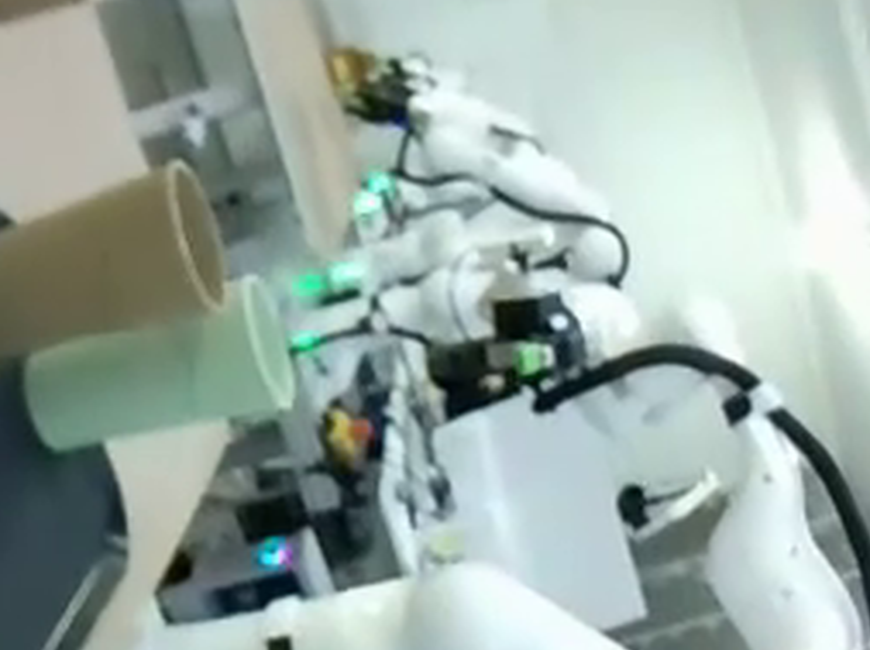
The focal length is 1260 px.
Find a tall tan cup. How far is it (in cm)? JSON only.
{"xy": [128, 256], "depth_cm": 65.7}
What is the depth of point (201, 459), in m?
1.14
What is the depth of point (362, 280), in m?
2.94
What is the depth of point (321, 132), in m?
2.97
